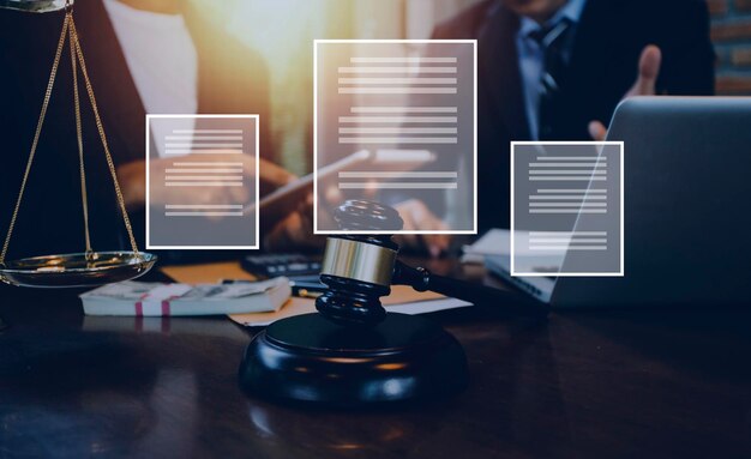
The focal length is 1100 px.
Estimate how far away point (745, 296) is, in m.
0.719
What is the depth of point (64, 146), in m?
0.908
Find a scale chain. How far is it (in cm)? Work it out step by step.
Location: (80, 148)
Edges: (68, 28), (88, 258)
Apparent size = √((88 - 68)² + (258 - 28)²) = 231 px
Actual size ≈ 14.0 cm
Depth = focal length × actual size / apparent size = 1100 × 14.0 / 231 = 66.7 cm
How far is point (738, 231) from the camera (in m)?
0.691
